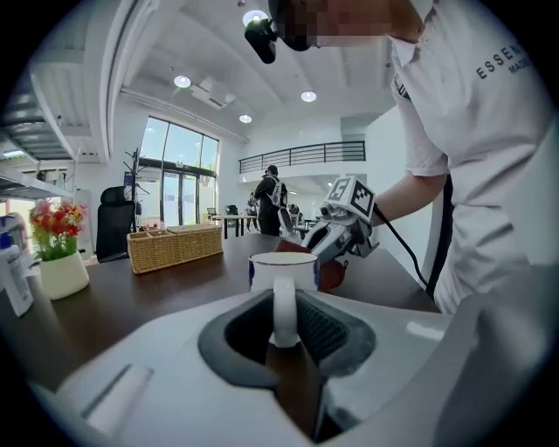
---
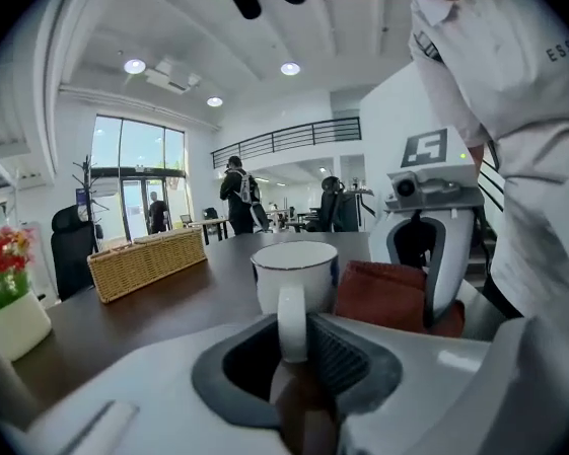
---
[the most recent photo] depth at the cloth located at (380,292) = 6.9 cm
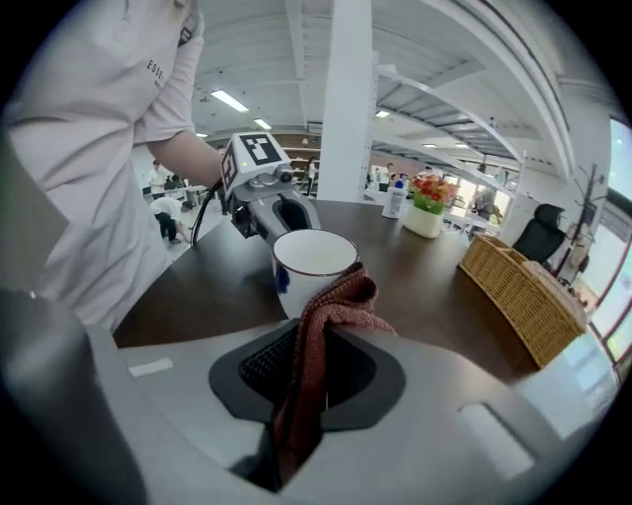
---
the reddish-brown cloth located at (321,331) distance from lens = 8.9 cm
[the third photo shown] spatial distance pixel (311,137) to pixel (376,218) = 526.1 cm
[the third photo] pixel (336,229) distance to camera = 40.8 cm
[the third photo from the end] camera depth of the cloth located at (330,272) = 22.7 cm
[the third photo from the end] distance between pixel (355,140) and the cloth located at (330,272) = 533.2 cm
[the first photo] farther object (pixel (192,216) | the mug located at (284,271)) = pixel (192,216)
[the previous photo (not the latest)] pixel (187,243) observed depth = 38.7 cm
